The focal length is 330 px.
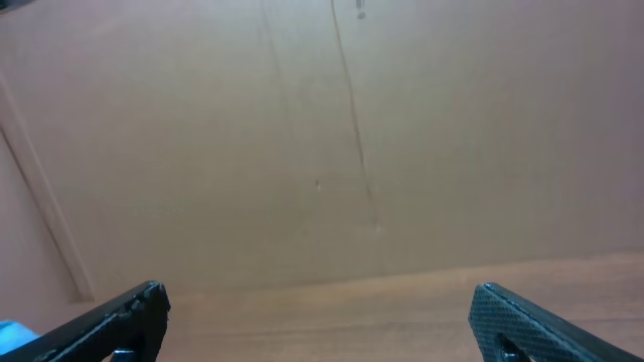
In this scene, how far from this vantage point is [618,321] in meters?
0.407

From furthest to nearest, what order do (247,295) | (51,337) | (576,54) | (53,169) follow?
(53,169)
(247,295)
(576,54)
(51,337)

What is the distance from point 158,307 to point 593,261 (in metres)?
0.675

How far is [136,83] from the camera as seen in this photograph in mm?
724

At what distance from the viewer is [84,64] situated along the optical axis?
2.459ft

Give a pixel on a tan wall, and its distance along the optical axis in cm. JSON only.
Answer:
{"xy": [322, 132], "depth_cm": 63.9}

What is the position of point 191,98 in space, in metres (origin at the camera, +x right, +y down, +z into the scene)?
(-0.272, -0.175, 0.696)

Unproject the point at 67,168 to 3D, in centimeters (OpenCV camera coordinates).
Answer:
(-64.8, -2.9, 83.4)

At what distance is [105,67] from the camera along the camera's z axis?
2.415 feet

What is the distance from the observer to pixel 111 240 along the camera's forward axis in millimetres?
850

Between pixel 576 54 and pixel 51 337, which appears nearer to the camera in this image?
pixel 51 337

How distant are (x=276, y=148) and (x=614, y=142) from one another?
0.581 metres

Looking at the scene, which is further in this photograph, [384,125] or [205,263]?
[205,263]

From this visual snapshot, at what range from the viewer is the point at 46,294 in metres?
0.909

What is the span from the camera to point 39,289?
89.7 centimetres

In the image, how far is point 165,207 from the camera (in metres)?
0.778

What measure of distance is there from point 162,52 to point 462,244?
725mm

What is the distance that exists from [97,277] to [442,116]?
97.1cm
